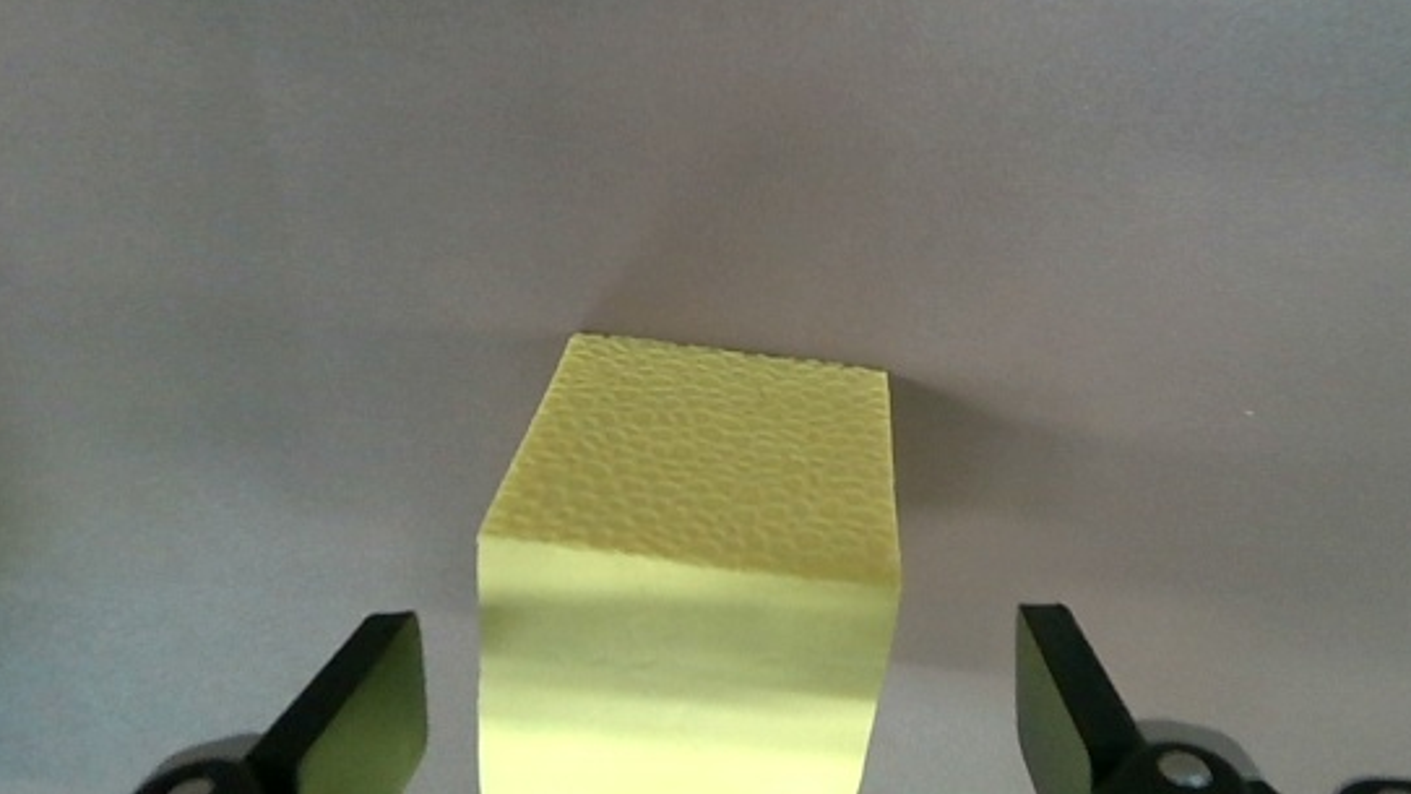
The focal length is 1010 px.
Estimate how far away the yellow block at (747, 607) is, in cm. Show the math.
Real size ≈ 5.7 cm
Opposite edges: (480, 575), (894, 625)
Size in the image = √((894 − 480)² + (625 − 575)²) = 417 px
Depth = focal length × real size ÷ size in the image = 1010 × 5.7 ÷ 417 = 13.8 cm
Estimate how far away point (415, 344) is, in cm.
19.4
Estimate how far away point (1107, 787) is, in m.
0.103
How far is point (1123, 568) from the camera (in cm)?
20.7
